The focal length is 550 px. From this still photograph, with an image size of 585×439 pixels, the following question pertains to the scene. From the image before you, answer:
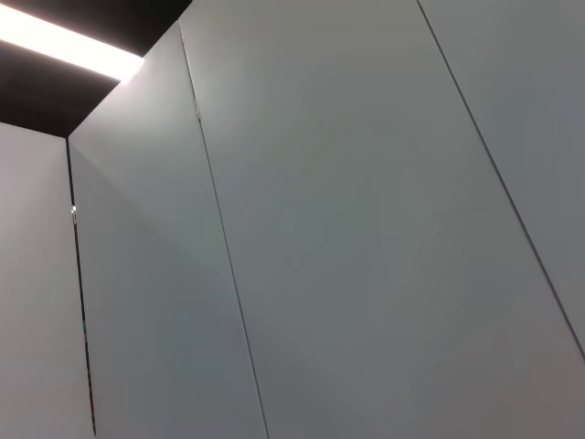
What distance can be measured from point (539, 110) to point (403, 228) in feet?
0.597

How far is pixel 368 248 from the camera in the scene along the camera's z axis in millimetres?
648

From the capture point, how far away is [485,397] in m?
0.530

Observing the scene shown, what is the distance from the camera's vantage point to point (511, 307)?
527mm

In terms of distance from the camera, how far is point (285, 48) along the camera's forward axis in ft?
2.622

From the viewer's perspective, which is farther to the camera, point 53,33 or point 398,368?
point 53,33

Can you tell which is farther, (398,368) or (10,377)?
(10,377)

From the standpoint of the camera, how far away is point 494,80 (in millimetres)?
576

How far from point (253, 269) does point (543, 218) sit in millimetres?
394

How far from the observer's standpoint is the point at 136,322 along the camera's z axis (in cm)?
94.9

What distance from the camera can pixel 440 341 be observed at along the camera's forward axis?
1.871ft

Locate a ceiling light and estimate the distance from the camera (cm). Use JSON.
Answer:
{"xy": [63, 44], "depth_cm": 219.8}

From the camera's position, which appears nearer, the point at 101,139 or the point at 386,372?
the point at 386,372

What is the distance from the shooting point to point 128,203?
1.026 meters

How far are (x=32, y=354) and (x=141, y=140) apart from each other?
420 millimetres

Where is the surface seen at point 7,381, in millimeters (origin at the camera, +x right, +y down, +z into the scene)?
(-477, 264, 916)

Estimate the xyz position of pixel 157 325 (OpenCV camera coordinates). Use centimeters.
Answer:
(-23.0, 17.1, 90.9)

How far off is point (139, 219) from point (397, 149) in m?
0.537
